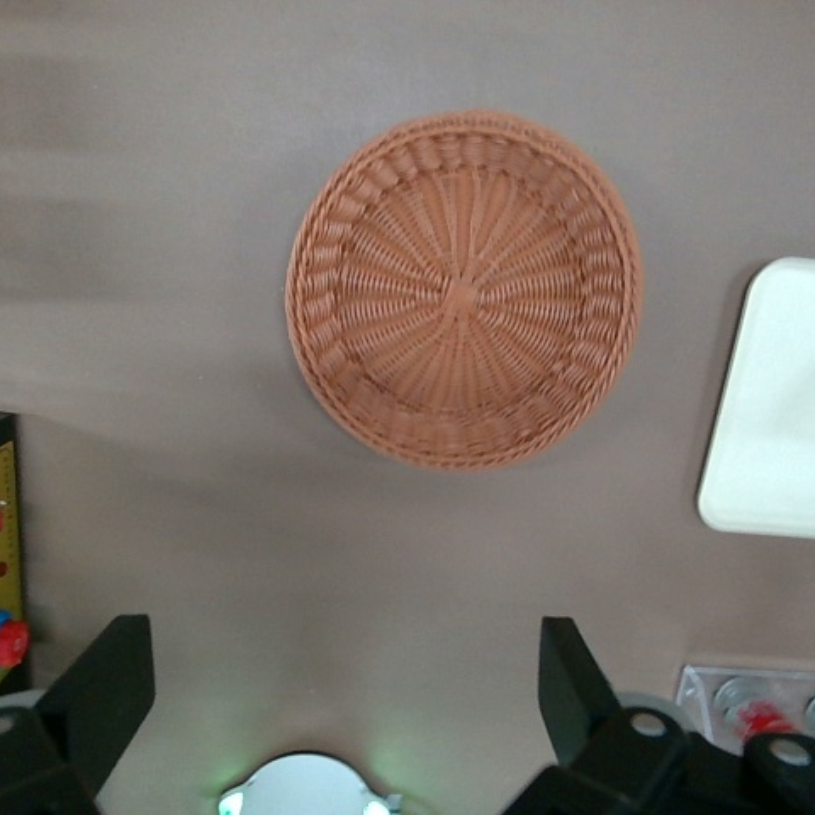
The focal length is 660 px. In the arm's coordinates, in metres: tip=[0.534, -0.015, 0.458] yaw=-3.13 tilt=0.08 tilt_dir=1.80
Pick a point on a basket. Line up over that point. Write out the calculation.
Basket: at (464, 289)
Spot straight below the gripper: (374, 355)
Gap right in the picture ≈ 0.080 m
Gap up in the picture ≈ 0.057 m
Picture right, in the arm's axes = (cos(yaw), sin(yaw)) = (cos(-3.13), sin(-3.13)) = (-1.000, -0.012)
Picture up, in the arm's axes = (-sin(yaw), cos(yaw)) = (0.012, -1.000)
Move = gap right * picture right + gap up * picture up = 0.080 * (-1.000, -0.012) + 0.057 * (0.012, -1.000) = (-0.079, -0.058) m
New position = tip + move = (0.534, -0.015) + (-0.079, -0.058) = (0.455, -0.073) m
Distance to move = sqrt((-0.079)^2 + (-0.058)^2) = 0.098 m
Lined up before moving (within 0.02 m)? 0.098 >= 0.02, so no
